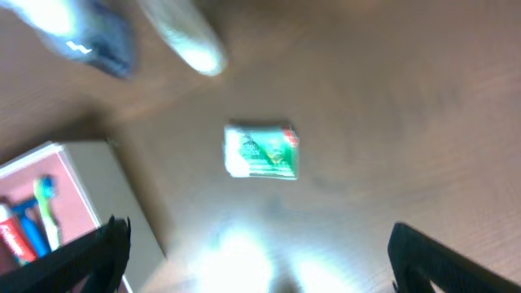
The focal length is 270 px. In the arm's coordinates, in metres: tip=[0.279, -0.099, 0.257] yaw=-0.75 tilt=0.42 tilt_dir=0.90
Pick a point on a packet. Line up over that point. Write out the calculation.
Packet: at (260, 152)
Going straight down, the gripper lands at: (265, 171)
Error right in the picture ≈ -0.005 m
Error up in the picture ≈ 0.025 m
Picture right, in the arm's axes = (cos(yaw), sin(yaw)) = (cos(-0.75), sin(-0.75)) = (0.732, -0.682)
Picture up, in the arm's axes = (-sin(yaw), cos(yaw)) = (0.682, 0.732)
Move = error right * picture right + error up * picture up = -0.005 * (0.732, -0.682) + 0.025 * (0.682, 0.732) = (0.013, 0.022) m
Goal = tip + move = (0.279, -0.099) + (0.013, 0.022) = (0.292, -0.077) m
Length of the move = sqrt(0.013^2 + 0.022^2) = 0.026 m
Already lined up (within 0.02 m)? 0.026 >= 0.02, so no
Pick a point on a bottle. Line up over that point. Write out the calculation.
Bottle: at (89, 32)
Going straight down, the gripper lands at: (265, 171)
Error right in the picture ≈ -0.189 m
Error up in the picture ≈ 0.155 m
Picture right, in the arm's axes = (cos(yaw), sin(yaw)) = (cos(-0.75), sin(-0.75)) = (0.732, -0.682)
Picture up, in the arm's axes = (-sin(yaw), cos(yaw)) = (0.682, 0.732)
Move = error right * picture right + error up * picture up = -0.189 * (0.732, -0.682) + 0.155 * (0.682, 0.732) = (-0.033, 0.242) m
Goal = tip + move = (0.279, -0.099) + (-0.033, 0.242) = (0.246, 0.143) m
Length of the move = sqrt((-0.033)^2 + 0.242^2) = 0.244 m
Already lined up (within 0.02 m)? 0.244 >= 0.02, so no
